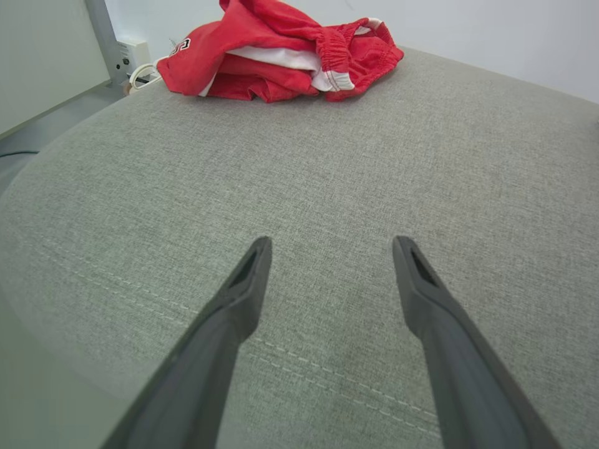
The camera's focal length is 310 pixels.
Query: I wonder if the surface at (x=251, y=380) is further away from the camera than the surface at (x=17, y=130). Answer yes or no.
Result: No.
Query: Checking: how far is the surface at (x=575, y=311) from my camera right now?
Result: 0.147 m.
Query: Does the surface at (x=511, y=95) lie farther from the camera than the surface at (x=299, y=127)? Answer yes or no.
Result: Yes.
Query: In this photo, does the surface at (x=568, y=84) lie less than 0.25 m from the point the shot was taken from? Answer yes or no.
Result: No.
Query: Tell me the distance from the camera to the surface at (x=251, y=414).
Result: 0.146 m.
